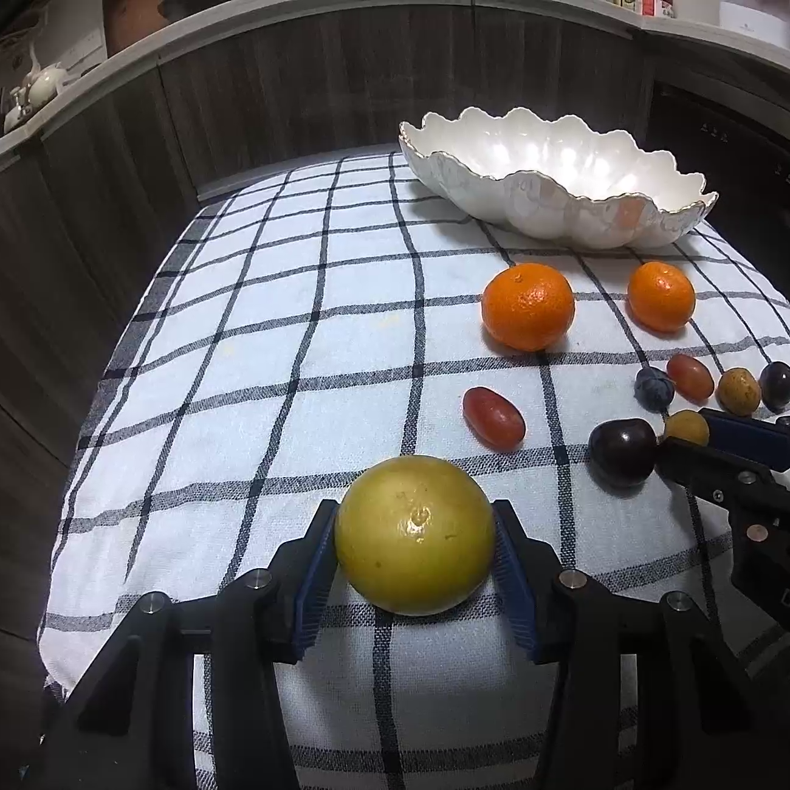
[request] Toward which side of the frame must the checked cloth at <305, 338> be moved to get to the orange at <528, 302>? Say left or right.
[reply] right
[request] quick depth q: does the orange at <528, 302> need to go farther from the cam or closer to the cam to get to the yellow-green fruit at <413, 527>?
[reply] closer
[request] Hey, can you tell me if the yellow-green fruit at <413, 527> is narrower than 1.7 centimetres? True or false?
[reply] False.
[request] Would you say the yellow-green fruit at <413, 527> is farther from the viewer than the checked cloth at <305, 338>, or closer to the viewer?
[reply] closer
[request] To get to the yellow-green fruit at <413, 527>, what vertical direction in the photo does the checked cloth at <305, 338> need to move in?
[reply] down
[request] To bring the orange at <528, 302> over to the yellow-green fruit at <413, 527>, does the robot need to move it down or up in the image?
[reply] down
